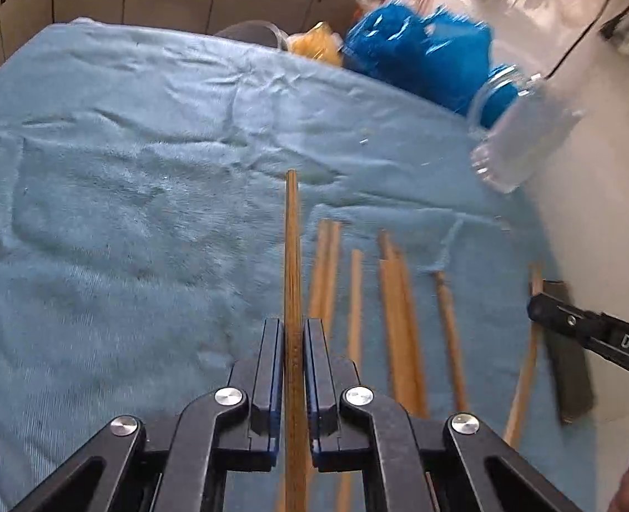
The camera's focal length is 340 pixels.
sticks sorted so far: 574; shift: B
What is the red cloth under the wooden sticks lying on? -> The cloth is blue, not red.
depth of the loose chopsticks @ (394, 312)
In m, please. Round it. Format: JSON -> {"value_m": 0.23}
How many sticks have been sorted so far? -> 574 sticks
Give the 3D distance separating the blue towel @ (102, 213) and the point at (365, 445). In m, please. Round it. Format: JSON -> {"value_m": 0.21}
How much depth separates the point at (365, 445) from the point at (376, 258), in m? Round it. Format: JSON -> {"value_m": 0.19}
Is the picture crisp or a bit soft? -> A bit soft and grainy.
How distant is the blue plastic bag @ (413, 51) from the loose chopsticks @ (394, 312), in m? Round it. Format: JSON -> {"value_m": 0.54}
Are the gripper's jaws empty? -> No, they are holding a thin wooden stick.
